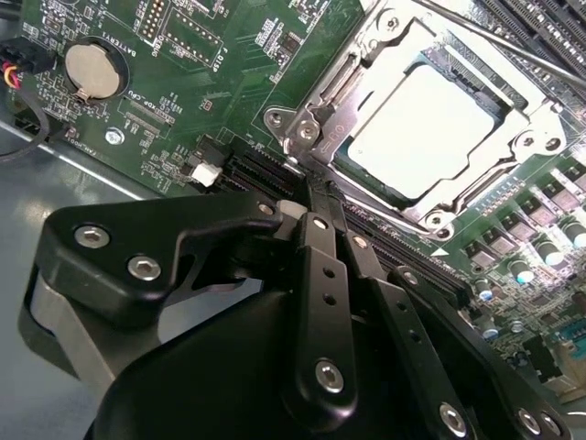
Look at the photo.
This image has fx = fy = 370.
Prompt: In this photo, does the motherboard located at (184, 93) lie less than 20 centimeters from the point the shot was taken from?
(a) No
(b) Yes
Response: (b) Yes

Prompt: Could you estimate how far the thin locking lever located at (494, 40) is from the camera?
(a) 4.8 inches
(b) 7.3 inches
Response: (a) 4.8 inches

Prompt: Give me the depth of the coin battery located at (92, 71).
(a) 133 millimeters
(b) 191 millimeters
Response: (a) 133 millimeters

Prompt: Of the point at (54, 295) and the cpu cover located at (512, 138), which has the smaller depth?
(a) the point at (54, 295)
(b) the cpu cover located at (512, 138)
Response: (a) the point at (54, 295)

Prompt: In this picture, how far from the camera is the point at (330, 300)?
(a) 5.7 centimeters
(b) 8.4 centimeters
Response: (b) 8.4 centimeters

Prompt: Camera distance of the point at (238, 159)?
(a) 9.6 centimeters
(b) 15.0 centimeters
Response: (b) 15.0 centimeters

